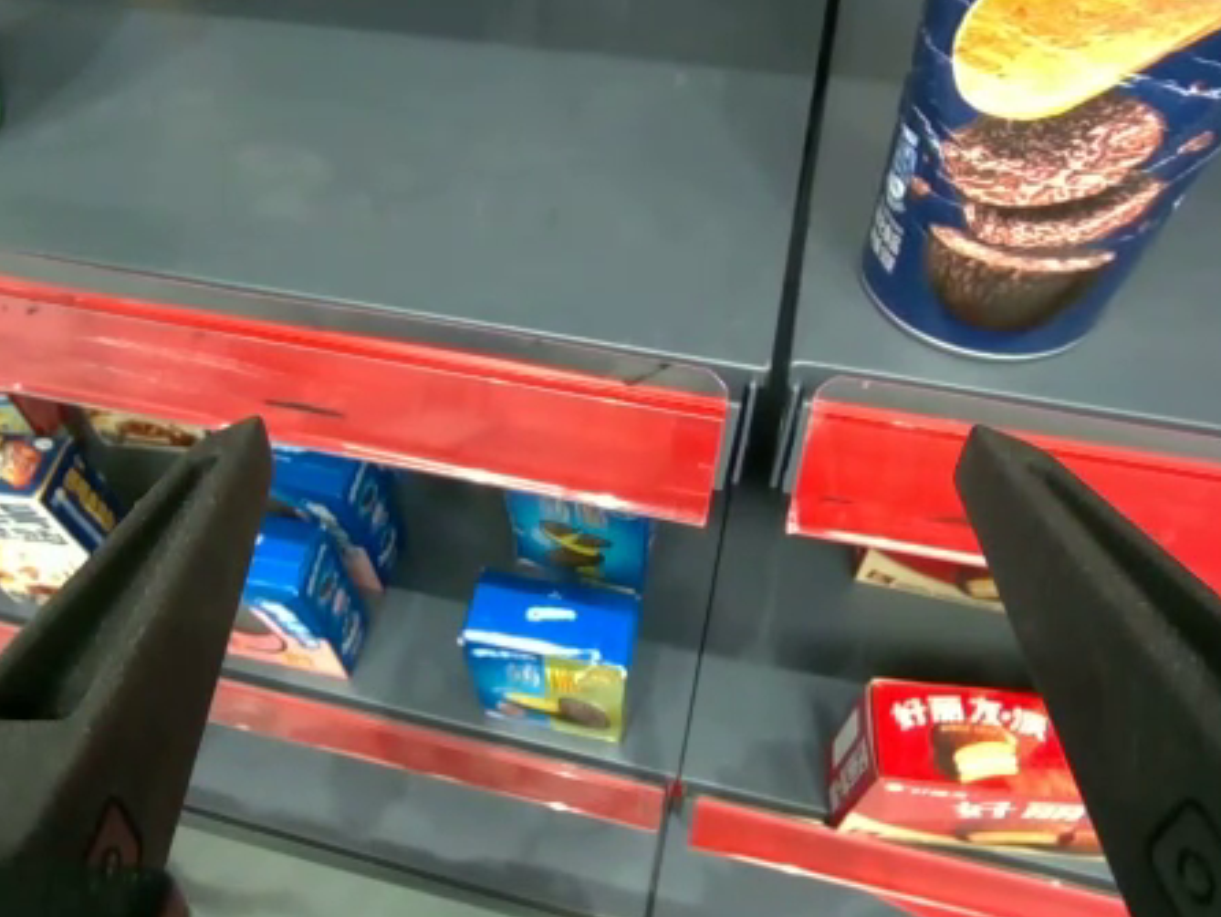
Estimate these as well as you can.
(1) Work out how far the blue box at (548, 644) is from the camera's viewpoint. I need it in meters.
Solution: Close to 0.508 meters.
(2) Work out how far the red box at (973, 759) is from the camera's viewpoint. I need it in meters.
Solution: Close to 0.481 meters.
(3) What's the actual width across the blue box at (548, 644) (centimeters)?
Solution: The blue box at (548, 644): about 9.7 centimeters.
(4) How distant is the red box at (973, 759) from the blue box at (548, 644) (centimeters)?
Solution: Around 23.6 centimeters, point to point.
